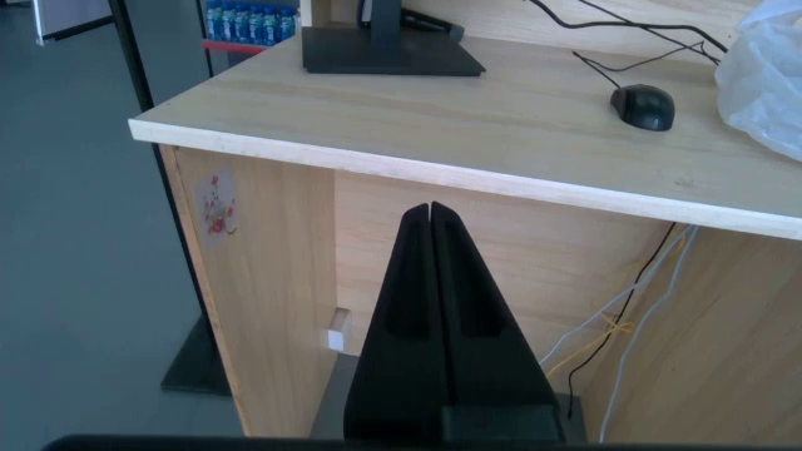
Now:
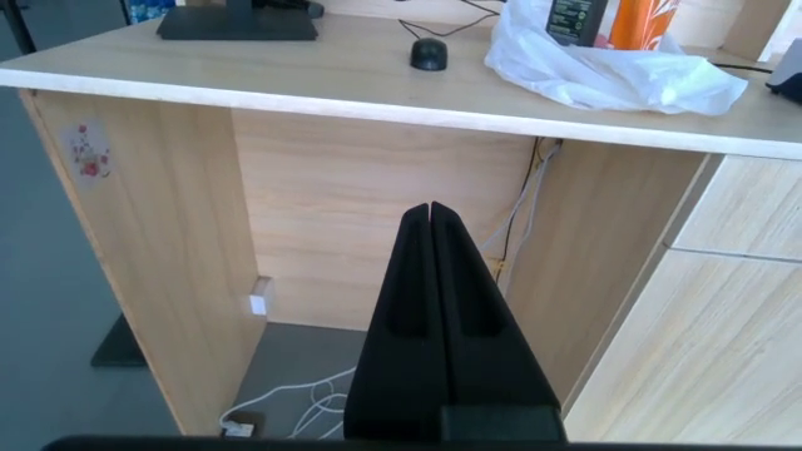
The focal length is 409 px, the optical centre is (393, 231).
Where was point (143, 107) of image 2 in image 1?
hidden
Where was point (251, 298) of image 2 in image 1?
[329, 333]
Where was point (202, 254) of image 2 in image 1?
[298, 298]
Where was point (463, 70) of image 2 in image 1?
[688, 130]
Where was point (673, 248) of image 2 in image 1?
out of view
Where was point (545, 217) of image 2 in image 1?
[695, 282]
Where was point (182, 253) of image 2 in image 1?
[283, 301]
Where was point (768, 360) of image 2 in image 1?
out of view
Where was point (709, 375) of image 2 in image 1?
out of view
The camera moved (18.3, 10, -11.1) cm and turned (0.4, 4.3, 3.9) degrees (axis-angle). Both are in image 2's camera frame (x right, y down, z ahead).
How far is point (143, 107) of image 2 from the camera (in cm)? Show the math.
In image 1: hidden, so can't triangulate
Depth: about 66.4 cm
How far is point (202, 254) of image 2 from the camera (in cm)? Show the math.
In image 1: (298, 298)
Lens distortion: small
Without the rotation = (298, 298) rotated by (-0.4, -4.3, -3.9) degrees = (270, 310)
Disparity in x = 270 - 202 = 68 px
Pixels from centre = 270 - 393 = -123 px
Depth = (focal length * move right - pixels from centre * move ahead) / disparity = (409 * 18.3 - (-123) * (-11.1)) / 68 = (7484.7 - 1365.3) / 68 = 6119.4 / 68 = 90.0 cm
